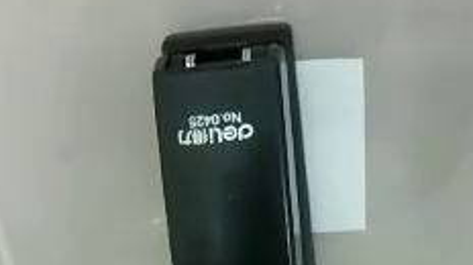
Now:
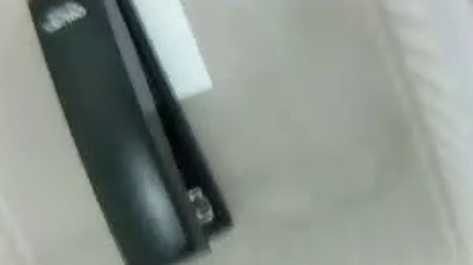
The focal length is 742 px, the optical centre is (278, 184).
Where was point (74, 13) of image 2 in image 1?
[232, 129]
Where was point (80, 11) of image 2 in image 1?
[243, 129]
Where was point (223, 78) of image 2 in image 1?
[382, 224]
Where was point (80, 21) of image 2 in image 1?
[238, 143]
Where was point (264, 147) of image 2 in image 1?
out of view
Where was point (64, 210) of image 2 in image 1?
out of view
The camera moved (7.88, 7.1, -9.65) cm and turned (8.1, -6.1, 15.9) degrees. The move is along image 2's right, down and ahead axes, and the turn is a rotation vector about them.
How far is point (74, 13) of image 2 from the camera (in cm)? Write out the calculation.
Same point in image 1: (232, 129)
Lens distortion: too large to triangulate
Depth by eye: about 25.1 cm
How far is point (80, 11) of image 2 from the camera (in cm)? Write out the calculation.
Same point in image 1: (243, 129)
Lens distortion: too large to triangulate
Depth by eye: about 25.1 cm
